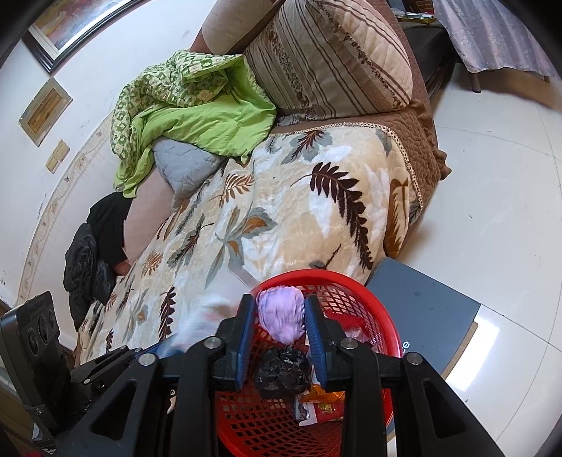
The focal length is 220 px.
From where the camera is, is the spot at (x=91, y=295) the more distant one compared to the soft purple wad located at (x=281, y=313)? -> yes
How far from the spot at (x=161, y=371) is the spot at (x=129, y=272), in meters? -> 0.870 m
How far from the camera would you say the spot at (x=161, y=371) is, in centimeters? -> 5.9 cm
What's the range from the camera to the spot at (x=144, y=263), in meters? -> 0.629 m
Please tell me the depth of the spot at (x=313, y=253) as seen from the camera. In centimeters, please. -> 28.5 cm
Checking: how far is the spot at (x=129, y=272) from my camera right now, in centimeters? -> 71.4 cm
